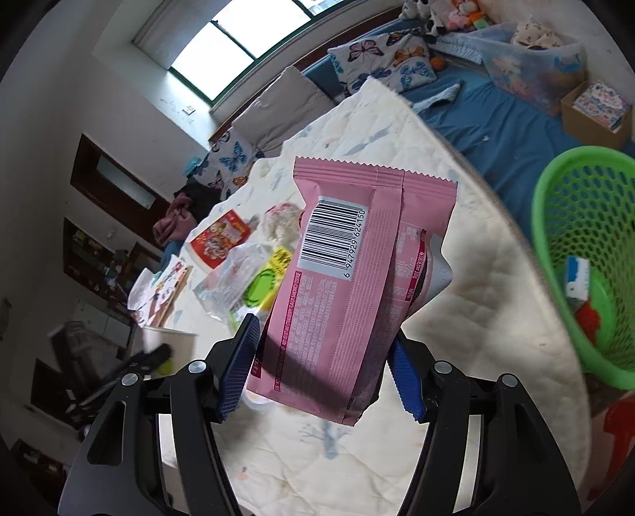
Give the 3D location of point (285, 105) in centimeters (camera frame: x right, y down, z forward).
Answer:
(-21.5, -94.1, 131.0)

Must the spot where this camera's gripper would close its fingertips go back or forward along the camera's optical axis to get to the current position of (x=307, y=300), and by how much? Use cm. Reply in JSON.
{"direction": "back", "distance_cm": 2.8}

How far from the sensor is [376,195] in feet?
0.341

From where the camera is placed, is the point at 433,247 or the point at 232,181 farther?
the point at 232,181

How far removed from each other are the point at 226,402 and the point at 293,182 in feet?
1.385

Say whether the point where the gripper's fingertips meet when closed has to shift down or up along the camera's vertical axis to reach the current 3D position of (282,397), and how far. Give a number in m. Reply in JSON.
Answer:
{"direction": "down", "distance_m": 0.028}

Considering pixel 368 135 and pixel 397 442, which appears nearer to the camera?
pixel 397 442

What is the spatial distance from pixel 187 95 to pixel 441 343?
2.724 meters

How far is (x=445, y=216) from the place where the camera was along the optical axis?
0.098m

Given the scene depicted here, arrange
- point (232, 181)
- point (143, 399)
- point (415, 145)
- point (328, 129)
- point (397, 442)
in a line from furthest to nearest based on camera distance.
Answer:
point (232, 181)
point (328, 129)
point (415, 145)
point (397, 442)
point (143, 399)

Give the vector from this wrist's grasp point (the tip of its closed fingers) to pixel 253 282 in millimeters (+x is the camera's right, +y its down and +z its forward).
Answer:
(-76, -7, 139)

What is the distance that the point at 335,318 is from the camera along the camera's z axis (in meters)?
0.097

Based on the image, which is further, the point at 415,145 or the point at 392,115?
the point at 392,115

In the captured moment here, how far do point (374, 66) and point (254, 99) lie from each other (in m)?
1.201

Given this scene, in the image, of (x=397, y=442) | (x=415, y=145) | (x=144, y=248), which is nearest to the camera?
(x=397, y=442)

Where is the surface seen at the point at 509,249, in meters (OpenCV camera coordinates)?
(0.151, -0.005, 0.152)

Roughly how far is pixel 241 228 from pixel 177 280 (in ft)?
1.124

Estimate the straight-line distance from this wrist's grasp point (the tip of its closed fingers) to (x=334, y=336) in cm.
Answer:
3.4

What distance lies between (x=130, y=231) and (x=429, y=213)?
11.114ft

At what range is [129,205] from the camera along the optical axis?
232.8 cm

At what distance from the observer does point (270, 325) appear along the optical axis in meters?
0.103

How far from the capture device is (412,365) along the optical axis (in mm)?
77

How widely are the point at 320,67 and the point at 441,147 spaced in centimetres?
143.5

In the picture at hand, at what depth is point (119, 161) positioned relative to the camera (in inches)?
64.46

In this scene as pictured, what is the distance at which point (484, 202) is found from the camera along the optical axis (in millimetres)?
186

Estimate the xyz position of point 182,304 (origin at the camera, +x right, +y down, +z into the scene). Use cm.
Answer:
(-33.2, 11.7, 51.7)

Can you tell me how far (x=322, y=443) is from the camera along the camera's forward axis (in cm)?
16.4
